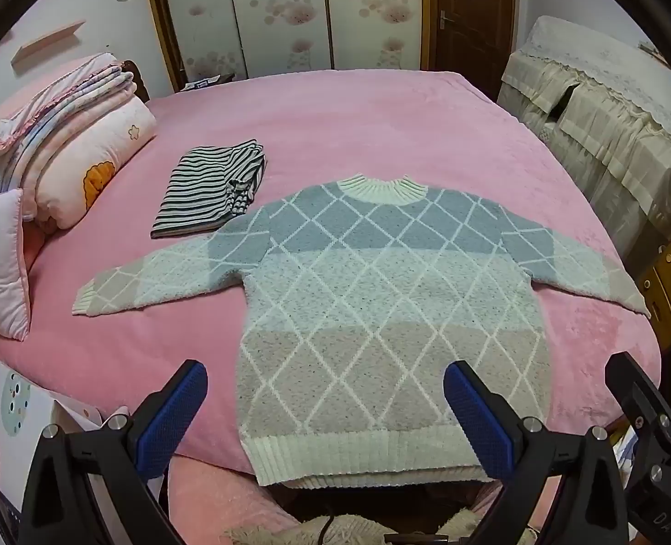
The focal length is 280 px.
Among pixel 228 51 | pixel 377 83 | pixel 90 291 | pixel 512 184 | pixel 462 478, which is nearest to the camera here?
pixel 462 478

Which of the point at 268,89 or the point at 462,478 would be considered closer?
the point at 462,478

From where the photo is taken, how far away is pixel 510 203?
50.3cm

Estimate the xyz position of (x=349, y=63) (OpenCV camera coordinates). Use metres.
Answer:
(0.127, -1.635, 1.760)

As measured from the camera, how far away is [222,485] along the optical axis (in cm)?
26.4

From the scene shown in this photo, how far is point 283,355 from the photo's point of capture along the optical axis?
339 mm

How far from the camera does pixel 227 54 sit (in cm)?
166.1

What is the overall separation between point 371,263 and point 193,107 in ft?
4.34

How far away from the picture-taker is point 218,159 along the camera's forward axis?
622mm

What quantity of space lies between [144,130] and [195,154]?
19.56 inches

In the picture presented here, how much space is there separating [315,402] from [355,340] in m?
0.09

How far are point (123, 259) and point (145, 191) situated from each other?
271 millimetres

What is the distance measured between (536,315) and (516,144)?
23.88 inches

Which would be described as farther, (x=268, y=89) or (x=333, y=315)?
(x=268, y=89)

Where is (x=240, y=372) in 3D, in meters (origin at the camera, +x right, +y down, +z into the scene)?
(-0.118, 0.124, 0.322)

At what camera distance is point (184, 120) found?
998 millimetres

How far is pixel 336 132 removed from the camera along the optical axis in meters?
0.73

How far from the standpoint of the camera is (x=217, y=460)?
0.28 meters

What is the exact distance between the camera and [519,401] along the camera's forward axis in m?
0.28

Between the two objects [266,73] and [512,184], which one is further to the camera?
[266,73]

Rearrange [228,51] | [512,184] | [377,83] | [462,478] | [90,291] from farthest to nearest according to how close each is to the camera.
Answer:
1. [228,51]
2. [377,83]
3. [512,184]
4. [90,291]
5. [462,478]

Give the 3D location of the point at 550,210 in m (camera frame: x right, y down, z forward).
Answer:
(0.486, -0.143, 0.488)

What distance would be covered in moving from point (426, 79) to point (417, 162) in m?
0.92
